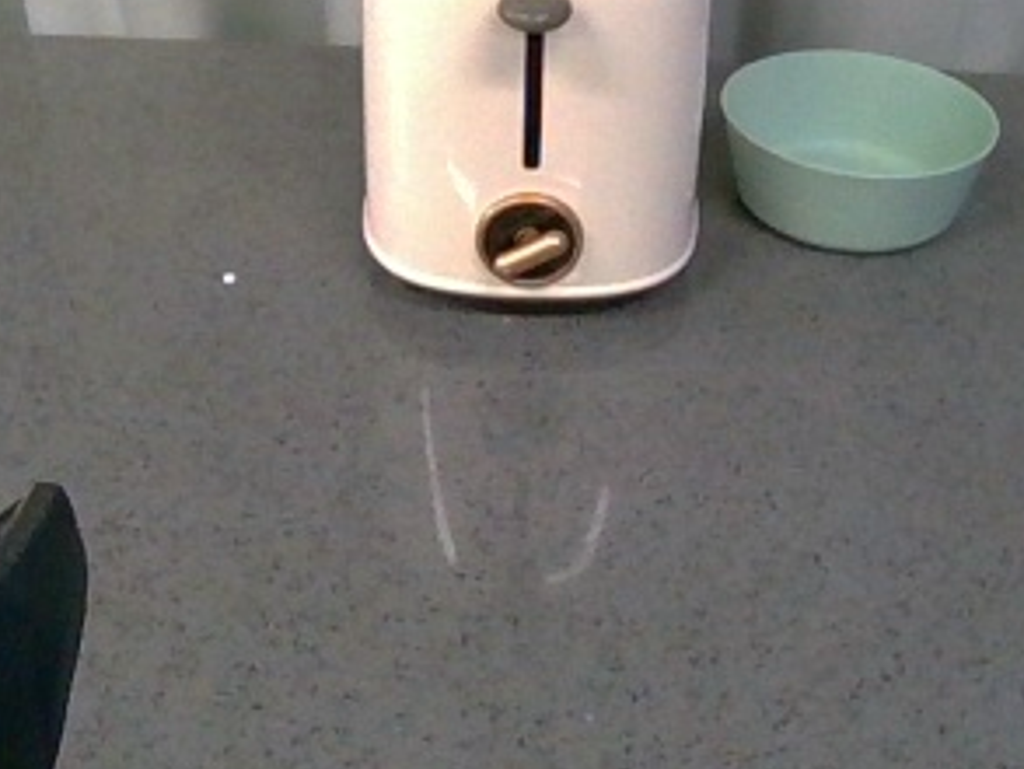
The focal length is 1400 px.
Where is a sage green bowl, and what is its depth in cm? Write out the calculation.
Position in the image: (819, 124)
Endpoints: (732, 150), (990, 150)
Size in the image = 990 - 732 = 258 px
True size ≈ 11.6 cm
Depth = focal length · true size / size in the image = 1400 · 11.6 / 258 = 62.9 cm
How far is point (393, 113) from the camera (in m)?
0.514
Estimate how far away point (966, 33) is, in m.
0.749
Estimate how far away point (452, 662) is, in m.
0.403
